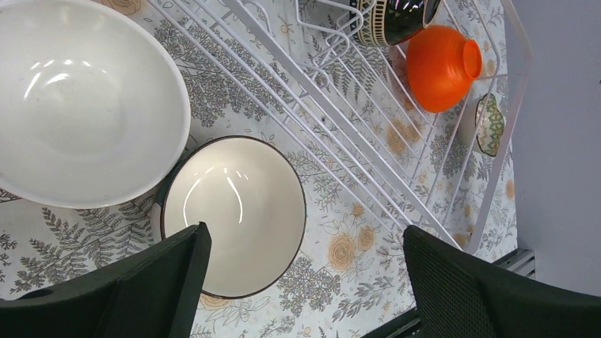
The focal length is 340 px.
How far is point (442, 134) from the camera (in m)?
0.518
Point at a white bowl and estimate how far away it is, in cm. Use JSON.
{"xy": [233, 190], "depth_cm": 29.7}
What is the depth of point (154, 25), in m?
0.264
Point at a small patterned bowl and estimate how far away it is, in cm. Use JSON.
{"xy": [490, 131], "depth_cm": 57.8}
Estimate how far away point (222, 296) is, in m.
0.230
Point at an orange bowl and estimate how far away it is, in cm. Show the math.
Pixel: (443, 55)
Opposite edges: (416, 98), (461, 34)
Size in the image = √((461 - 416)² + (98 - 34)²) = 78 px
True size ≈ 8.9 cm
Distance = focal length · true size / size in the image = 340 · 8.9 / 78 = 38.8 cm
